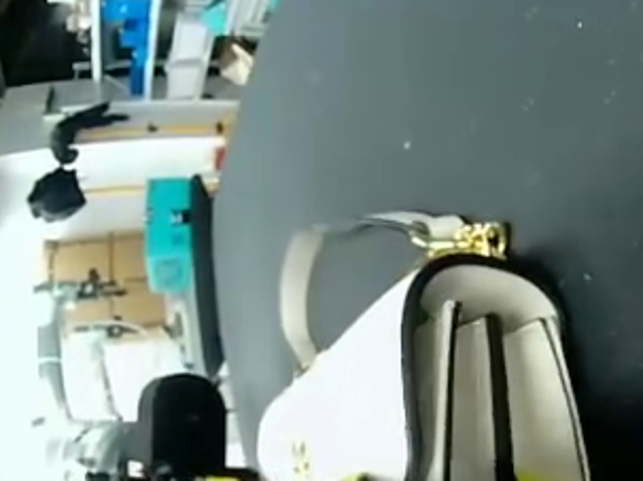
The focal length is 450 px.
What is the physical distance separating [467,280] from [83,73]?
4296 millimetres

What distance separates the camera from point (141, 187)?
10.381 ft

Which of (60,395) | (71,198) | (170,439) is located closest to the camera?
(170,439)

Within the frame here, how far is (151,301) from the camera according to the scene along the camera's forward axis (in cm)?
315.7

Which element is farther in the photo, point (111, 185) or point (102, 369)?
point (111, 185)

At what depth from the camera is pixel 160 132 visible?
11.157 ft

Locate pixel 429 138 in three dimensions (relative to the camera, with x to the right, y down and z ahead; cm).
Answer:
(4.0, -4.0, 17.0)

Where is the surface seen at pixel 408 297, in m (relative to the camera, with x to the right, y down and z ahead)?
(0.021, 0.014, 0.107)

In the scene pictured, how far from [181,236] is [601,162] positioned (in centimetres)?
150.7

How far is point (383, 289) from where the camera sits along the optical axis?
204mm

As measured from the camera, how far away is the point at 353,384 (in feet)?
0.416

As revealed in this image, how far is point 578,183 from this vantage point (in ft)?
0.336

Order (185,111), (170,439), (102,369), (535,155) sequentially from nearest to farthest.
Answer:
1. (535,155)
2. (170,439)
3. (102,369)
4. (185,111)

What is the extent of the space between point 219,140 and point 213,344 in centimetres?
252.0

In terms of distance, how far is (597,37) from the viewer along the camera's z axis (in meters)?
0.095

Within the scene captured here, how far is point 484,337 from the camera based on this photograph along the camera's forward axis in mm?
108

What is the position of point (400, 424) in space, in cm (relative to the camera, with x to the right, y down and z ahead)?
(1.8, 4.4, 10.0)

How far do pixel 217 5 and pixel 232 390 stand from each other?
233.2 cm

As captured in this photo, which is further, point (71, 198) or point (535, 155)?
point (71, 198)

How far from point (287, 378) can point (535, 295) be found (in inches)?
11.90

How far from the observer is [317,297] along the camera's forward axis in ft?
0.958

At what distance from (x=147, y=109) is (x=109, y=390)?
88.60 inches
